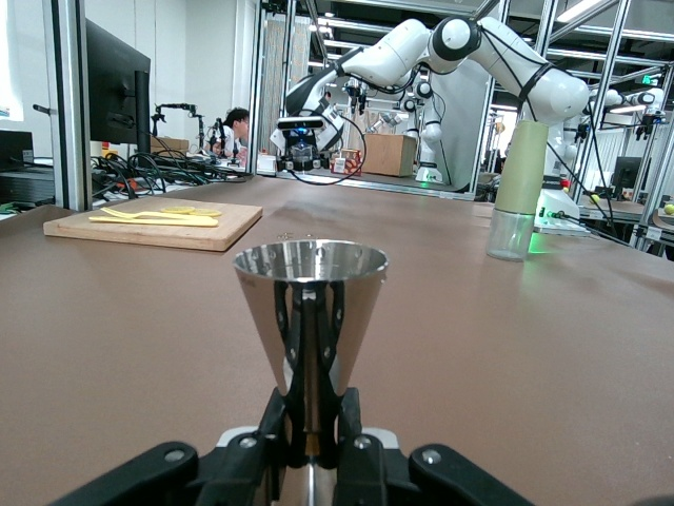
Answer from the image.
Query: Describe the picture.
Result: A black gripper holds a shiny metal jigger over a brown table with a wooden board of yellow utensils, a green and clear bottle, and white robot arms behind.
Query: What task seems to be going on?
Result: Gripping a shiny metal jigger
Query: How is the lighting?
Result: Bright and even, indoors
Query: Distance to point column 36, row 217 exceeds distance to point column 242, row 363 by how much? A rough figure will do.
Result: 307 mm.
Query: Compare the depth of point column 555, row 325 and the jigger at pixel column 310, row 300; which is closer to the camera?
Result: Pretty sure it's the jigger at pixel column 310, row 300.
